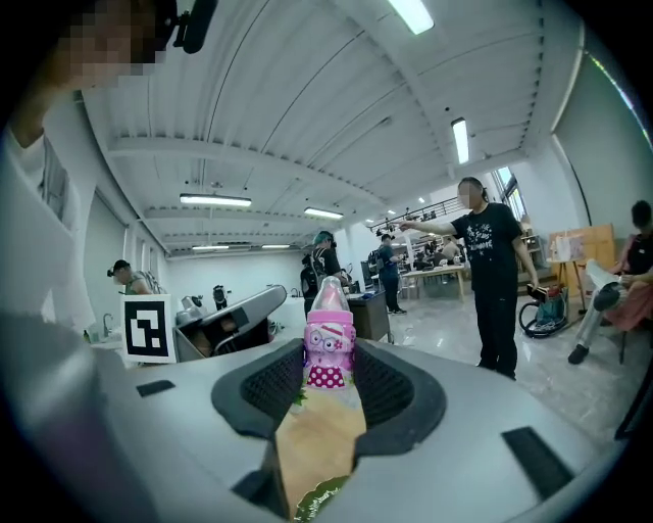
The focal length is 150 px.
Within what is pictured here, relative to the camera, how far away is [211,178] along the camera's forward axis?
194.9cm

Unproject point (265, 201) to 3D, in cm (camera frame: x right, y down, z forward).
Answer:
(-139.4, -138.0, 316.3)

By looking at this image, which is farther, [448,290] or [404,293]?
[404,293]

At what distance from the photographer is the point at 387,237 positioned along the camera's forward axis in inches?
111.41

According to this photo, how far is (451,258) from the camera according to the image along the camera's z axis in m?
3.184

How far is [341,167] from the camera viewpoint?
8.038 ft

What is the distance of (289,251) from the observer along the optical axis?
6.107 metres

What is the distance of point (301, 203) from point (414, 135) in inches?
108.42

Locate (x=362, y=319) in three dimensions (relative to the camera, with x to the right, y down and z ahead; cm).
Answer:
(39.4, 63.8, 170.2)

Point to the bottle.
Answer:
[330, 351]

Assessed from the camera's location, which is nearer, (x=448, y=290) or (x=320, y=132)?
(x=320, y=132)

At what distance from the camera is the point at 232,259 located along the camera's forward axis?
17.031 feet

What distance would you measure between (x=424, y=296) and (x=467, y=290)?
110.9 centimetres

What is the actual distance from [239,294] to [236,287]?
28.3 cm

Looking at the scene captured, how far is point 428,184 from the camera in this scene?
10.477 feet

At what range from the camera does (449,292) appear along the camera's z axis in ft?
10.644

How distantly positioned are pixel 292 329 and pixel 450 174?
5.028m

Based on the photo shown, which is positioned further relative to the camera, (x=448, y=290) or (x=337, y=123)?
(x=448, y=290)
